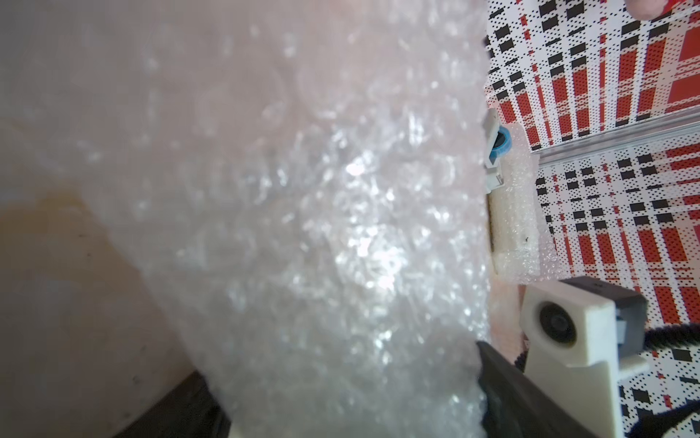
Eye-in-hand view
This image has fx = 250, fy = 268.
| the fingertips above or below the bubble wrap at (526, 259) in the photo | below |
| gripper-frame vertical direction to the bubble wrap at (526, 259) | down |
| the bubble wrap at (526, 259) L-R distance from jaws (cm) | 27.7 right |
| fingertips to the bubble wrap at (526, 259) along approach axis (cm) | 26.0 |
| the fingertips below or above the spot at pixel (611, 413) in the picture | above |
